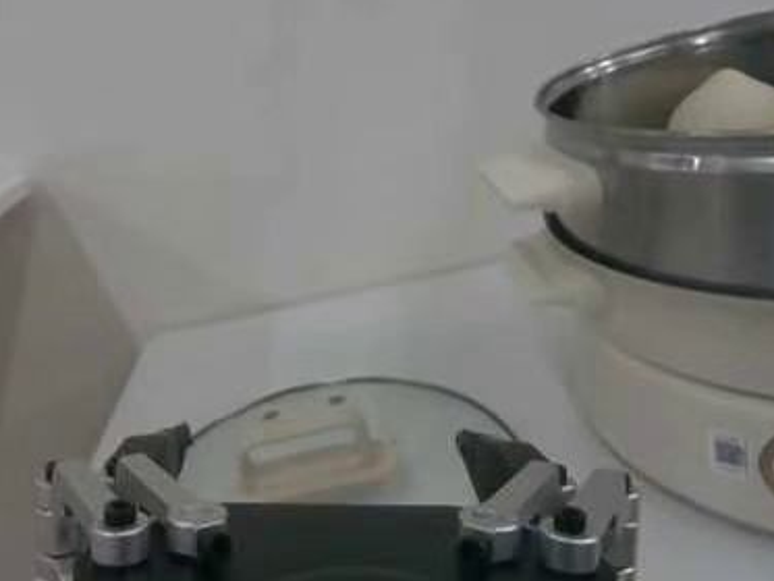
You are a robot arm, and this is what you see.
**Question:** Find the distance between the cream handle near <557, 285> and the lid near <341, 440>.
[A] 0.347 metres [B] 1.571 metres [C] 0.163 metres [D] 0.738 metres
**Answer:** [C]

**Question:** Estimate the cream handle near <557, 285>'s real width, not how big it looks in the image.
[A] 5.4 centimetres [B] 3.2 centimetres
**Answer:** [B]

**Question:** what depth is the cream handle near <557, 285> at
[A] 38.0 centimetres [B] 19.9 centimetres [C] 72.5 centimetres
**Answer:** [A]

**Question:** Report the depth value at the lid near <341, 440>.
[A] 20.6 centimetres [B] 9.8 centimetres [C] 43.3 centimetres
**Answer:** [C]

